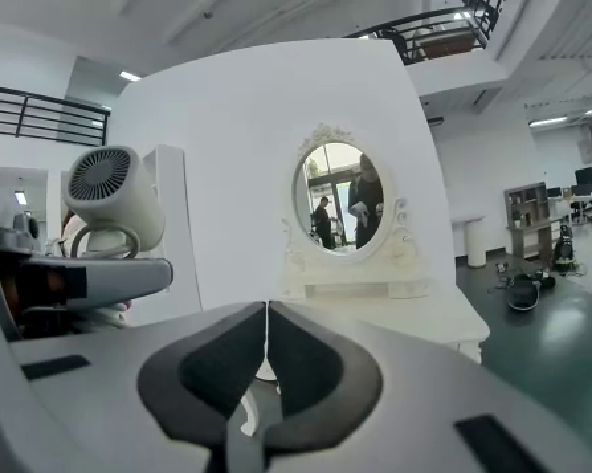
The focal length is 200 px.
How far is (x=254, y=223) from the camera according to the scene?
3.922 feet

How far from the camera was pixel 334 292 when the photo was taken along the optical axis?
950 millimetres

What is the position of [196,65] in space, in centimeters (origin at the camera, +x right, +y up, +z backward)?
(-90.1, 156.3, -129.3)

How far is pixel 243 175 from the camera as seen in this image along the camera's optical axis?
3.920 ft

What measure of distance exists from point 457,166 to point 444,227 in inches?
110.13

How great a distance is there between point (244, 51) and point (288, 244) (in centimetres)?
146.7

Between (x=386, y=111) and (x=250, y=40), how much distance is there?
17.688 feet

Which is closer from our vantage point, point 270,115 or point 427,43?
point 270,115

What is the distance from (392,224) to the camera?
0.88 meters

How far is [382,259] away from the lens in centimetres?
92.0

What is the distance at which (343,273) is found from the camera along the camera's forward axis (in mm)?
1005

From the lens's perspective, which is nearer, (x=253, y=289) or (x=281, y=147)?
(x=281, y=147)

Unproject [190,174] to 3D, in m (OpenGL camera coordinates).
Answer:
(-0.861, 0.491, -1.429)

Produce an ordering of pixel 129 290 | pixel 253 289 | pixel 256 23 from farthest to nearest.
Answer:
pixel 256 23
pixel 253 289
pixel 129 290

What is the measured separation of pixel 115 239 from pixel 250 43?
19.925 ft

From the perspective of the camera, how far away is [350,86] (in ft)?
2.82

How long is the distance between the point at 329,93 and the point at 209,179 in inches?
39.14

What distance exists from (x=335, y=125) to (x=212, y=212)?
1.01 meters

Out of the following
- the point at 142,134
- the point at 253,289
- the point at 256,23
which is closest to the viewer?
the point at 253,289

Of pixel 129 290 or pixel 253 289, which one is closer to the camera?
pixel 129 290

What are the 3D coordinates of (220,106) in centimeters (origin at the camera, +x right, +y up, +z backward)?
(-55.4, 95.8, -121.9)

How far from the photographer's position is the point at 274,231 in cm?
114.3

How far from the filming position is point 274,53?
990mm
